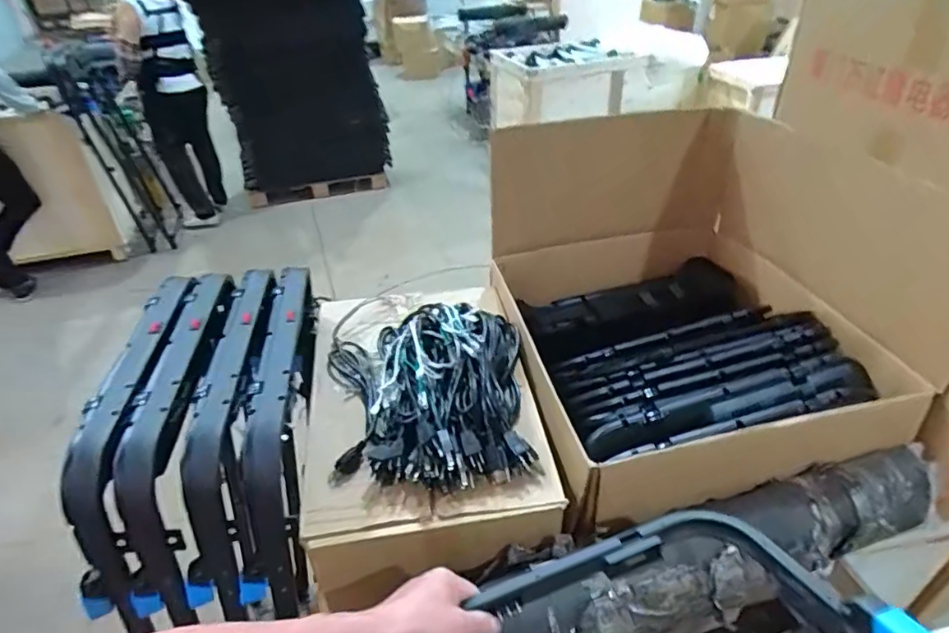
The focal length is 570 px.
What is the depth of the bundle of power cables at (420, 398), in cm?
87.8
